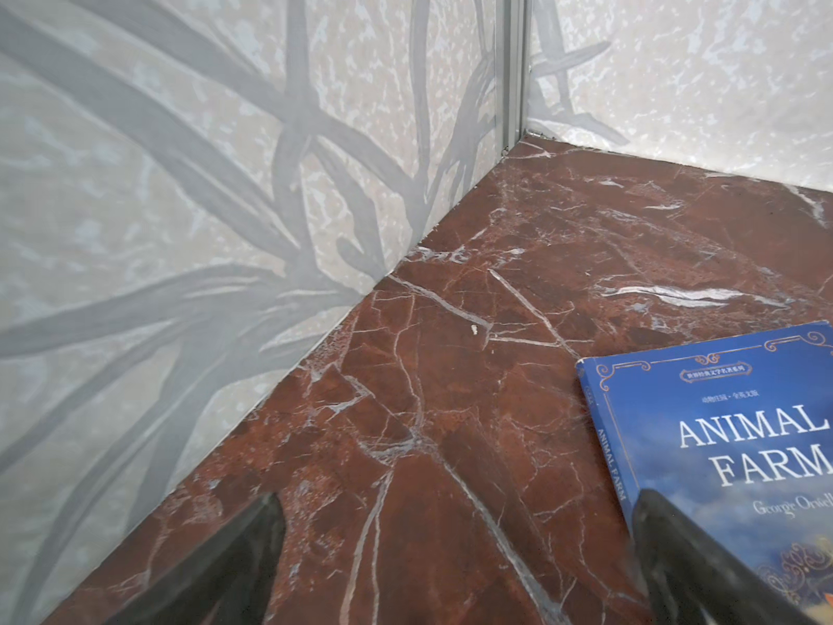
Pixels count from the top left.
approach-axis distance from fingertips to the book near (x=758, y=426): 7.7cm.
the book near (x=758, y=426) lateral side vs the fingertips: Right.
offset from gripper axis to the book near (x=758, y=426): Right: 16.1cm, down: 4.7cm.
